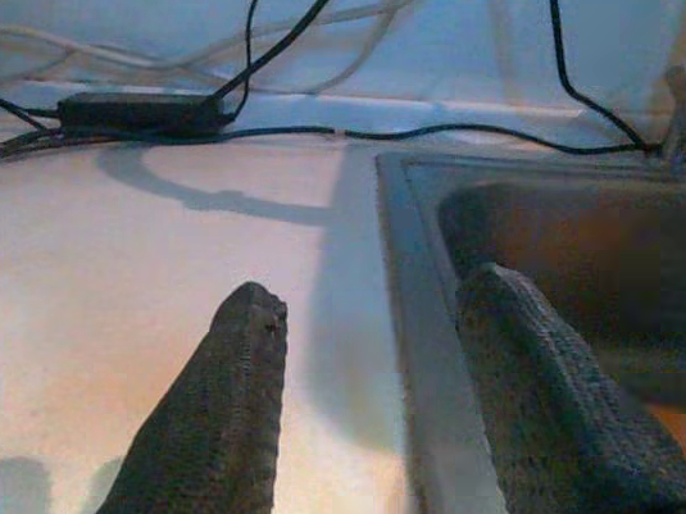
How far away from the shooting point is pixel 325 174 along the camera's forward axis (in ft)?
1.25

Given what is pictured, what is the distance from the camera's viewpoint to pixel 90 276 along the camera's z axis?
0.757 feet

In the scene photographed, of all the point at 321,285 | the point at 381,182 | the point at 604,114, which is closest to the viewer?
the point at 321,285

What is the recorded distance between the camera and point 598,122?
473 mm

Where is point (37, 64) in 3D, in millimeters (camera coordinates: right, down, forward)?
(-274, -173, 457)

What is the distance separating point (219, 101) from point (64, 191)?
0.534ft

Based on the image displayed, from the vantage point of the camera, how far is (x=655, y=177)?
42.3cm

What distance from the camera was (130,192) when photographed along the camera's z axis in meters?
0.33

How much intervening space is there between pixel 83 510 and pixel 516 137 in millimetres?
450

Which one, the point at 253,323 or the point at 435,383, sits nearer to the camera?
the point at 253,323

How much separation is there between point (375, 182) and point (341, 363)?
0.21 m

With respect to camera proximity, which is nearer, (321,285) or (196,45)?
(321,285)

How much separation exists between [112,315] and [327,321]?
0.09 metres

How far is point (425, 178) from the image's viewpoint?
1.265 feet

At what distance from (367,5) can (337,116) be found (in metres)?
0.10

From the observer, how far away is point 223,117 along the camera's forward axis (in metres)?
0.45

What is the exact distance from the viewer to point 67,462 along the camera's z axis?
0.463 ft

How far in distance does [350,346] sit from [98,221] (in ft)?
0.58

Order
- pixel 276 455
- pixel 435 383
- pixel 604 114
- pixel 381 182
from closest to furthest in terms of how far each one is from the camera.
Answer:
1. pixel 276 455
2. pixel 435 383
3. pixel 381 182
4. pixel 604 114

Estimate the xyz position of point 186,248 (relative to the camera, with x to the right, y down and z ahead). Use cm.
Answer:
(-8.0, -0.4, 26.1)

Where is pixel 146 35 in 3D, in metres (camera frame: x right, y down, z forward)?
(-0.171, -0.193, 0.447)

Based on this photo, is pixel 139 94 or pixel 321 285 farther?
pixel 139 94

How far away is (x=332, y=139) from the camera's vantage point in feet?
1.53
